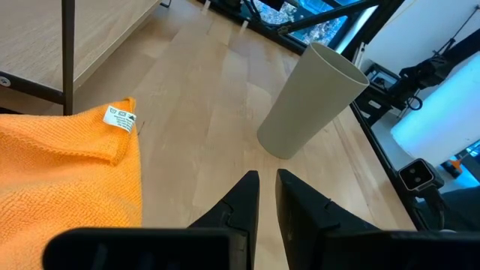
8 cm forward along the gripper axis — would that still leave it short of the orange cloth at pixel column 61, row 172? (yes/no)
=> no
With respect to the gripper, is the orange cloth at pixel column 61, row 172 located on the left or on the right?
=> left
